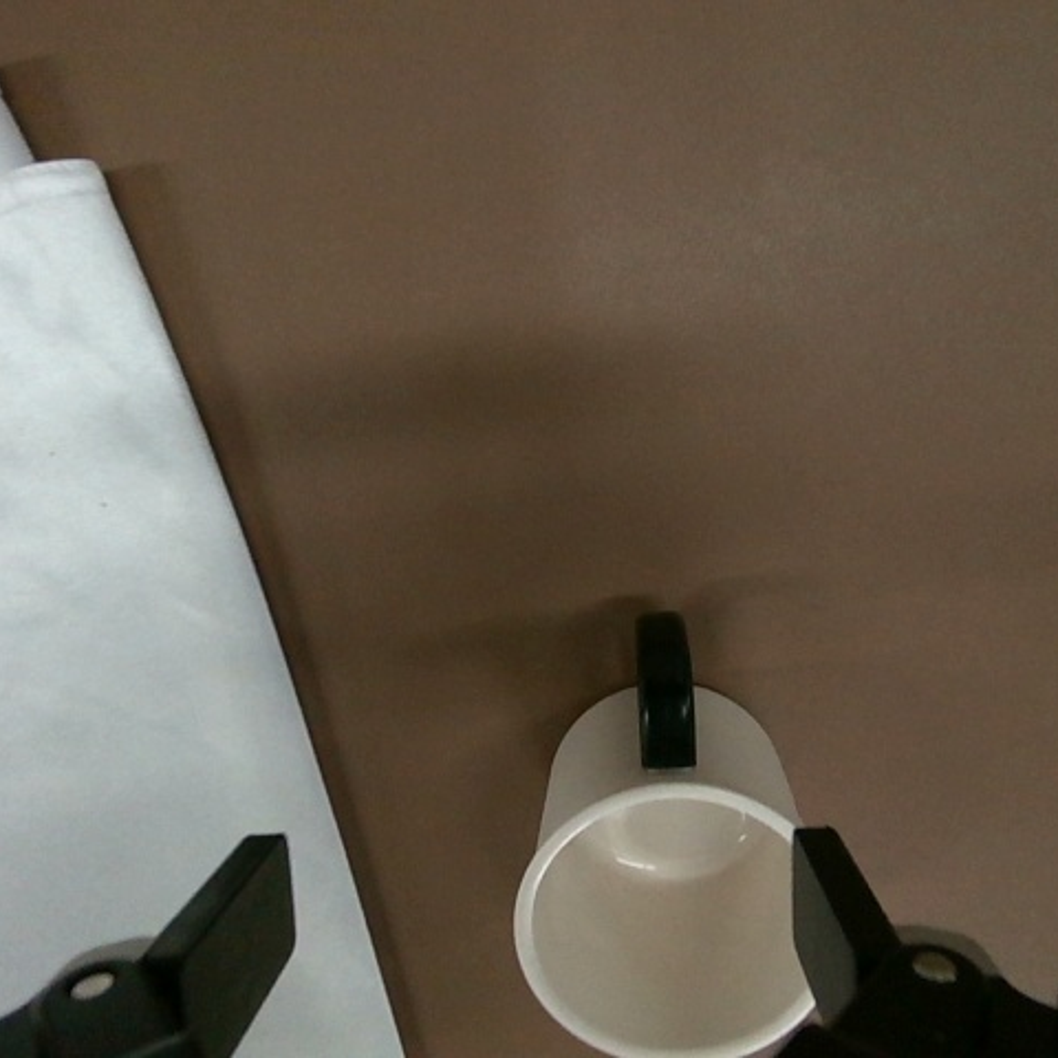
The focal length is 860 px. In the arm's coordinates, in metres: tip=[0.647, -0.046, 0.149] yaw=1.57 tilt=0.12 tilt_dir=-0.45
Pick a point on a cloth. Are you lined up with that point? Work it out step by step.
Cloth: at (98, 728)
Going straight down, the gripper lands at: (588, 602)
Offset right in the image ≈ -0.192 m
Offset up in the image ≈ -0.050 m
Image right, in the arm's axes = (cos(yaw), sin(yaw)) = (cos(1.57), sin(1.57)) = (0.001, 1.000)
Image up, in the arm's axes = (-sin(yaw), cos(yaw)) = (-1.000, 0.001)
Move = offset right × image right + offset up × image up = -0.192 × (0.001, 1.000) + (-0.050) × (-1.000, 0.001) = (0.050, -0.192) m
New position = tip + move = (0.647, -0.046) + (0.050, -0.192) = (0.697, -0.238) m
Distance to move = √(0.050² + (-0.192)²) = 0.198 m
Lined up (within 0.02 m)? 0.198 ≥ 0.02, so no
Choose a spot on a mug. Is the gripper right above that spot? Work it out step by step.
Mug: at (651, 924)
Going straight down, the gripper lands at: (588, 602)
Offset right in the image ≈ 0.023 m
Offset up in the image ≈ -0.118 m
Image right, in the arm's axes = (cos(yaw), sin(yaw)) = (cos(1.57), sin(1.57)) = (0.001, 1.000)
Image up, in the arm's axes = (-sin(yaw), cos(yaw)) = (-1.000, 0.001)
Move = offset right × image right + offset up × image up = 0.023 × (0.001, 1.000) + (-0.118) × (-1.000, 0.001) = (0.118, 0.023) m
New position = tip + move = (0.647, -0.046) + (0.118, 0.023) = (0.765, -0.023) m
Distance to move = √(0.118² + 0.023²) = 0.120 m
Lined up (within 0.02 m)? 0.120 ≥ 0.02, so no
